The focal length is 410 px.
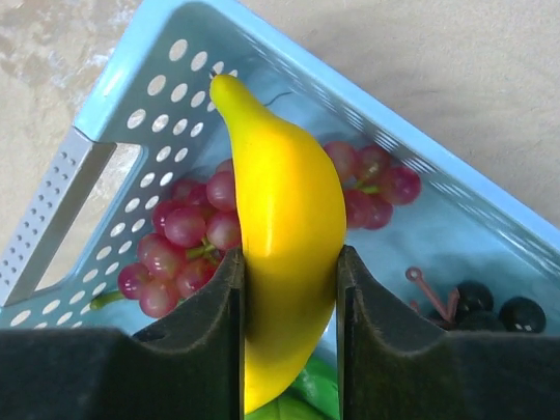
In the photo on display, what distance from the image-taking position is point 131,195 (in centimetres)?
18.9

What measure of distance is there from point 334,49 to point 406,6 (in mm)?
39

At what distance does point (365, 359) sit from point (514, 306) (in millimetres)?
119

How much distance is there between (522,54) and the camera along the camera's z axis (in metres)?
0.18

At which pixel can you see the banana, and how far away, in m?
(282, 187), 0.119 m

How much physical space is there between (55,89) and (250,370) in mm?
203

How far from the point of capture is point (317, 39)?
20.3cm

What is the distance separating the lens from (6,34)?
245mm

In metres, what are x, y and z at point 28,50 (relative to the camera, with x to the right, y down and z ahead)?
(-0.147, -0.093, 0.242)

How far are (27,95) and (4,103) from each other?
0.02m

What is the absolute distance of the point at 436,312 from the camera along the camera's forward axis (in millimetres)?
200

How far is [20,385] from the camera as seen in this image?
0.108ft

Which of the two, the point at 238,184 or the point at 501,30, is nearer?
the point at 238,184

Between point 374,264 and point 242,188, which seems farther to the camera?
point 374,264

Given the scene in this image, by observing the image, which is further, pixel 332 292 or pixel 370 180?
pixel 370 180

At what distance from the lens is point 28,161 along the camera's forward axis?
0.825ft

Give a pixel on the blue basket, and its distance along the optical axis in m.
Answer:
(114, 99), 0.141 m

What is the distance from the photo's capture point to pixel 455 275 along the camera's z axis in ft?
0.65

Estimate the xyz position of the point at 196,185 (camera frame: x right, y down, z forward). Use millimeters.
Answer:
(-42, -13, 209)
